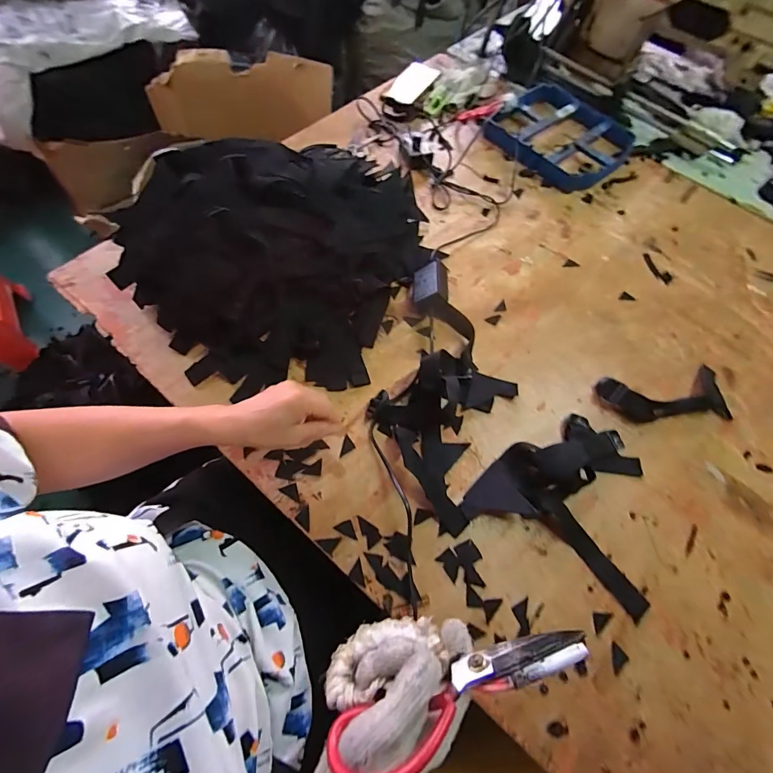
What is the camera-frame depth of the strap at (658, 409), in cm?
53.7
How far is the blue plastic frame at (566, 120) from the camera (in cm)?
78.3
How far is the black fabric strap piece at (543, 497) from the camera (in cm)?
46.9
